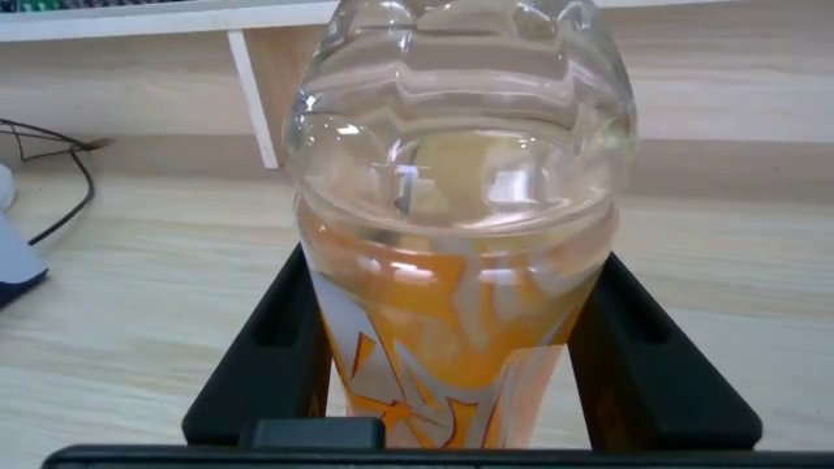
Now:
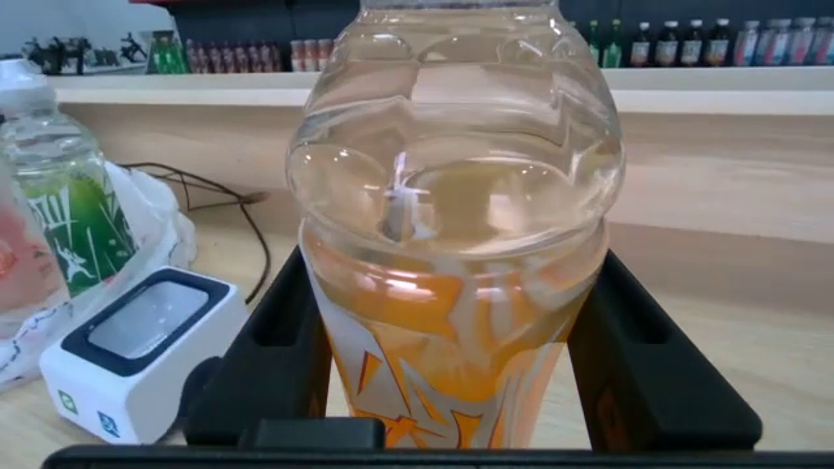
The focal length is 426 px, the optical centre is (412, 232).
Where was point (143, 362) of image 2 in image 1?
out of view
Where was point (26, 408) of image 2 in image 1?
out of view
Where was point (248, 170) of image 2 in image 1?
[89, 116]
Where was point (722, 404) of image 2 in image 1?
on the gripper
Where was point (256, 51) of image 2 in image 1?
out of view
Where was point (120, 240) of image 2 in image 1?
out of view
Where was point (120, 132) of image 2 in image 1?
out of view
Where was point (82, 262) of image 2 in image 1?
out of view
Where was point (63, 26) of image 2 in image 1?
out of view
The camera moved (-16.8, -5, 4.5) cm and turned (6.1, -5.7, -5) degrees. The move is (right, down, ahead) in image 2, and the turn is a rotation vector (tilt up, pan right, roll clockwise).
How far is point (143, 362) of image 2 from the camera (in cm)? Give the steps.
Match in image 1: out of view, so can't triangulate
Depth ≈ 28.4 cm
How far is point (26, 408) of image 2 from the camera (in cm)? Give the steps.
Match in image 1: out of view, so can't triangulate
Depth ≈ 33.6 cm
